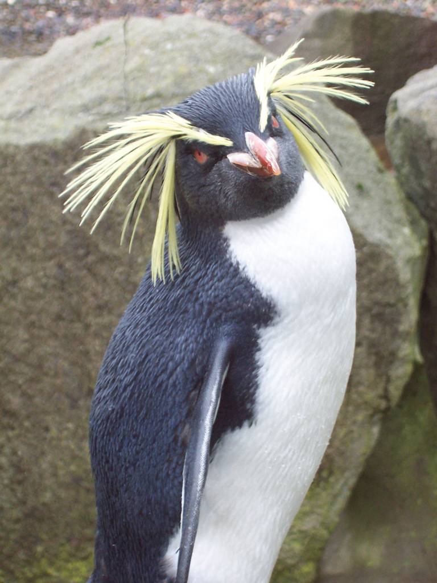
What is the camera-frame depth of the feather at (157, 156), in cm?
120.0
